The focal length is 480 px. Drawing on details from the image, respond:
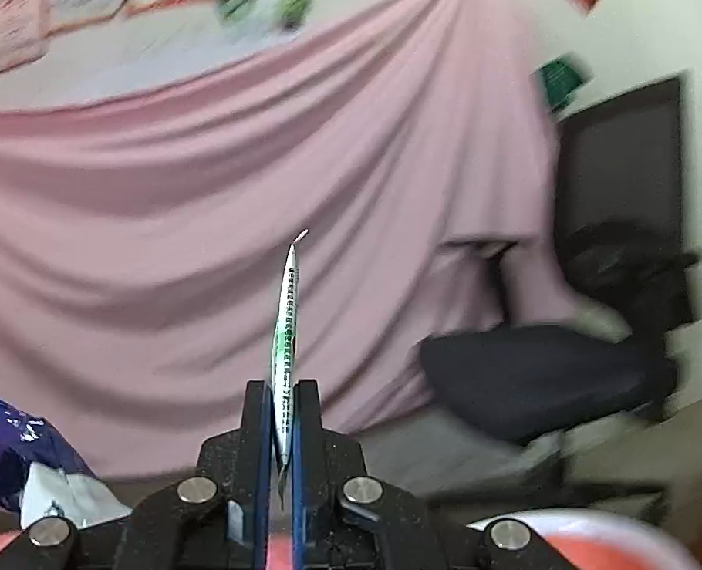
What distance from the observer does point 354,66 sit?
3.599 feet

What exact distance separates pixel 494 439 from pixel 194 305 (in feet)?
2.434

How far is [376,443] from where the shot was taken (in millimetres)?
1227

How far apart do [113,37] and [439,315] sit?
1.131 m

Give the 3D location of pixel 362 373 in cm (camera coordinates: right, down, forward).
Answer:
(2.9, 21.1, 112.2)

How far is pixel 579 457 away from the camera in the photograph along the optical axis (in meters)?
1.292

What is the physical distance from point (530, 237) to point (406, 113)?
427 mm

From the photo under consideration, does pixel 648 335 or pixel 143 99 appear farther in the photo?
pixel 143 99

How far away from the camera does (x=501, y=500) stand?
98.5 cm

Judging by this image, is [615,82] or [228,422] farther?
[615,82]

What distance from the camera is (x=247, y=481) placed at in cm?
8.2

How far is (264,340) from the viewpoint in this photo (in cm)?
109.4

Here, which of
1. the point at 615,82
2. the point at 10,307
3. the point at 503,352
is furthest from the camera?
the point at 615,82

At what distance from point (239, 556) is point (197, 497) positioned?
0.045 feet

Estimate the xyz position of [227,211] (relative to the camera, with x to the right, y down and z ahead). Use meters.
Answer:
(-0.286, -0.173, 1.077)

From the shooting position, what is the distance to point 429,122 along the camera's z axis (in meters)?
1.135

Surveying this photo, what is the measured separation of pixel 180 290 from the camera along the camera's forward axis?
104.9cm

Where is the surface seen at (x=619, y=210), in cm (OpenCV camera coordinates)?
(54.4, -14.4, 83.3)

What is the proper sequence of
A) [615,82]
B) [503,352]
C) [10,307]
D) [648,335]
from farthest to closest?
[615,82]
[10,307]
[503,352]
[648,335]

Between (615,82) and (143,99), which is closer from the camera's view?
(143,99)

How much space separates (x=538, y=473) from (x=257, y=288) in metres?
0.934

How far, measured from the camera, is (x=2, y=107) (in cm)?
99.6

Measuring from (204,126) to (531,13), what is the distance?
1.030 m
